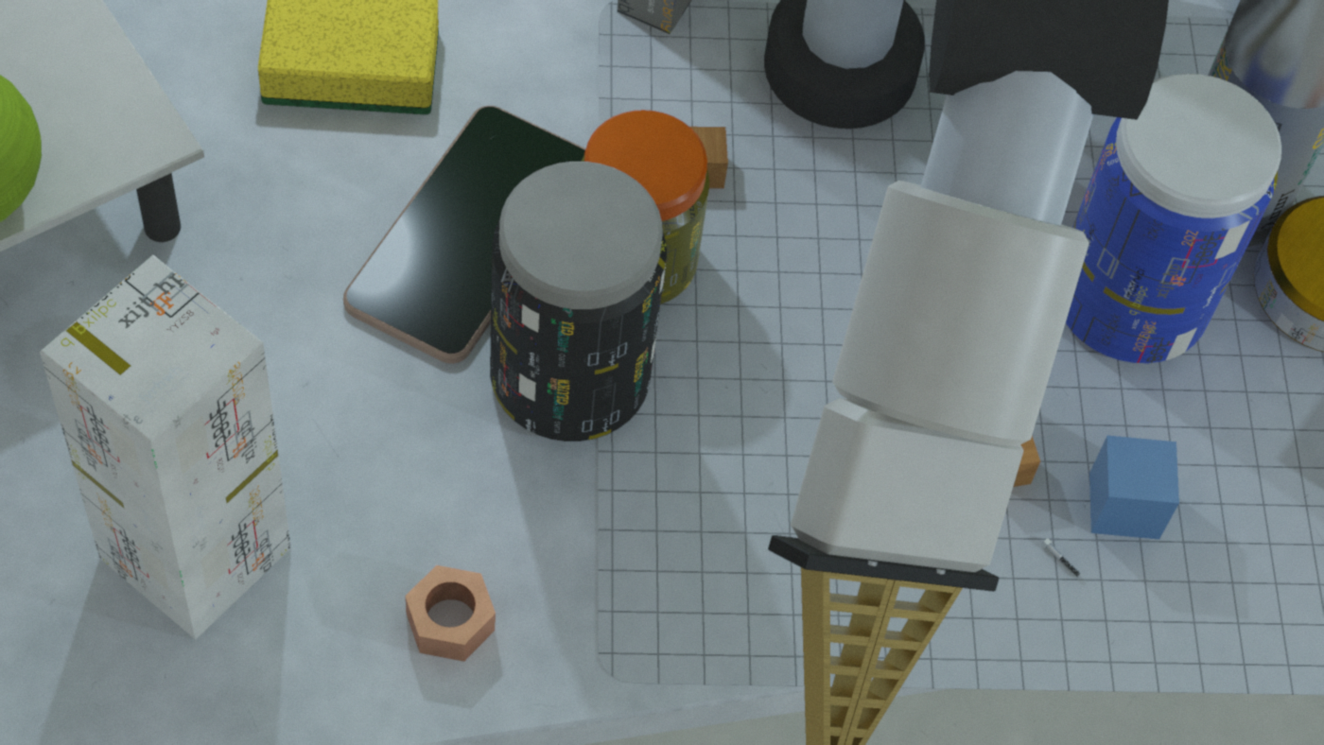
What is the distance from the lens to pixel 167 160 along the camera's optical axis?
121.4 centimetres

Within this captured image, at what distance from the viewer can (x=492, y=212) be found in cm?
131.0

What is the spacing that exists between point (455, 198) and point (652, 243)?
7.87 inches

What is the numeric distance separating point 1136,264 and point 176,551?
0.490 metres

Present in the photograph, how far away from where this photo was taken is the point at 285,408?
1250 mm

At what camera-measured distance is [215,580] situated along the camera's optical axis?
1.156 metres

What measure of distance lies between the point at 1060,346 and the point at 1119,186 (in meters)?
0.132

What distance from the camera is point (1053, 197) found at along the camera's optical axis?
850 millimetres

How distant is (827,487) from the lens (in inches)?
33.61

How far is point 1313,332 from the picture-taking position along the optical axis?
1.295 m

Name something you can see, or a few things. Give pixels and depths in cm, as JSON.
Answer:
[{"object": "nut", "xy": [446, 589], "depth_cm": 119.2}, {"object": "bolt", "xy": [1060, 557], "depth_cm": 123.3}]

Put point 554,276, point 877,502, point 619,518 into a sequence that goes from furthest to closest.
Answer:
1. point 619,518
2. point 554,276
3. point 877,502

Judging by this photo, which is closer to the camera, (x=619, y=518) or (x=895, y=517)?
(x=895, y=517)

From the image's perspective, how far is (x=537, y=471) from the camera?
124.2cm

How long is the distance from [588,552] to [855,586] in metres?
0.134

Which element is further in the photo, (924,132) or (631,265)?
(924,132)

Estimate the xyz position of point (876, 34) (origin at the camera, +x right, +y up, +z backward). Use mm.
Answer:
(116, 182, -1320)

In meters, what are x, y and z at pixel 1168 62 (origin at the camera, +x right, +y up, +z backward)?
(0.291, 0.178, -1.404)
